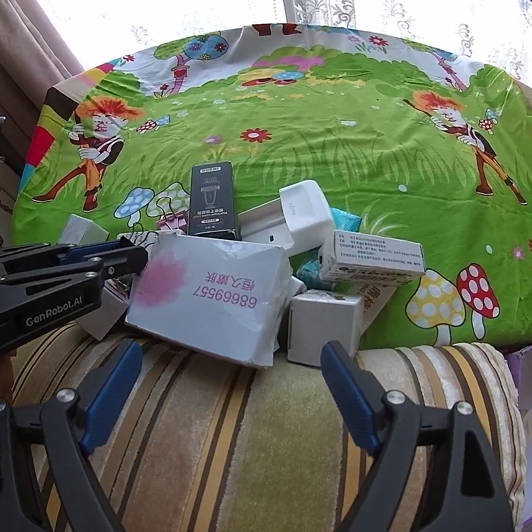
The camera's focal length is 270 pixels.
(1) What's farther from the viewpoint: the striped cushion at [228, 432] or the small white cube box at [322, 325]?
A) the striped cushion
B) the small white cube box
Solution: B)
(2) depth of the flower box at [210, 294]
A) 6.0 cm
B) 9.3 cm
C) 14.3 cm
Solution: C)
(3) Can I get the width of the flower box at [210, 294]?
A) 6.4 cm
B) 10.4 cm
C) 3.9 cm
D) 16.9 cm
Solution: A)
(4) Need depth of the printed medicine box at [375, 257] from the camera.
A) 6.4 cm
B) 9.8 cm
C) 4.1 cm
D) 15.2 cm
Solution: D)
